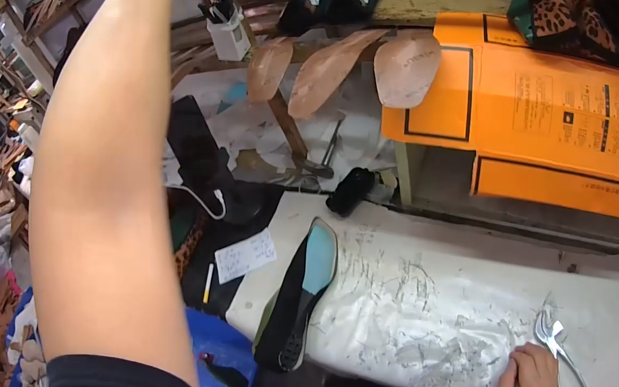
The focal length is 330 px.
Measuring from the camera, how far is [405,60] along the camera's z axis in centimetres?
32.8

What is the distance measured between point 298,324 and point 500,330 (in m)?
0.317

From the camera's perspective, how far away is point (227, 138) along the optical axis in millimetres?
850

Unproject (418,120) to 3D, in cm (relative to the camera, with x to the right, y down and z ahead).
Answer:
(13.3, -8.8, 37.9)

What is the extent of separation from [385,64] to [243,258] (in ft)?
1.503

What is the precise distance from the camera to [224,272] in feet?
2.076

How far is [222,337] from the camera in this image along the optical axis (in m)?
1.360

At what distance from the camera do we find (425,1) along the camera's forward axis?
1.444ft

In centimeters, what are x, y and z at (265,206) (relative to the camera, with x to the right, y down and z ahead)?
(-9.4, 2.7, 70.1)

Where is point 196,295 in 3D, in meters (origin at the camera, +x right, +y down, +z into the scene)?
(-0.226, 0.205, 0.614)

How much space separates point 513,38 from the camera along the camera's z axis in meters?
0.327

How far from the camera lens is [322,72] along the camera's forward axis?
0.382 m

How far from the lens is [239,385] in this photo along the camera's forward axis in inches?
45.05

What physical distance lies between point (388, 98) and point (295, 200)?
39.5cm

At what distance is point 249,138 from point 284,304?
0.477 meters

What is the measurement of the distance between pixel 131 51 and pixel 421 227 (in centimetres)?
52.1

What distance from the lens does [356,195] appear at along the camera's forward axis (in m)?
0.616
